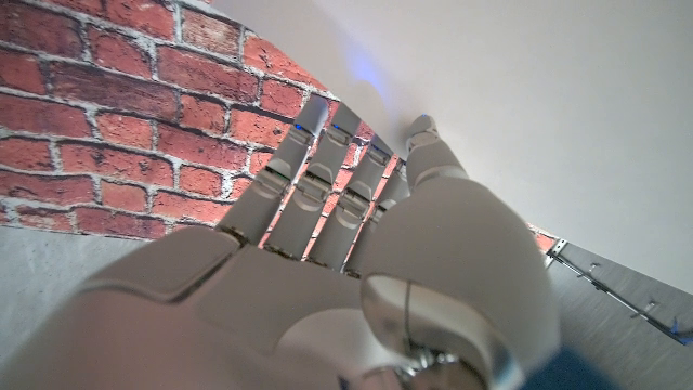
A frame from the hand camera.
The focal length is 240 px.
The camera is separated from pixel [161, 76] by forty-six centimetres.
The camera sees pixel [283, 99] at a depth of fifty-one centimetres.
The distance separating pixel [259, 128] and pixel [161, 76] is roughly nineteen centimetres.
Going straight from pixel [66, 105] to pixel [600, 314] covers two hundred forty-three centimetres.
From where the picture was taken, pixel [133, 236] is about fifty-seven centimetres away.
